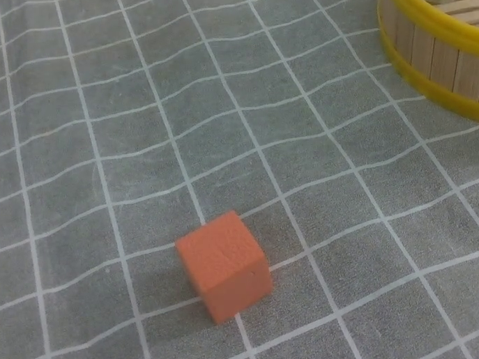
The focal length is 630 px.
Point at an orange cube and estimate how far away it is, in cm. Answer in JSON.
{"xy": [221, 252], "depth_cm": 31.7}
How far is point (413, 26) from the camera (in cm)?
40.3
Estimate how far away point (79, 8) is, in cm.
53.5
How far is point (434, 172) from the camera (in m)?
0.386
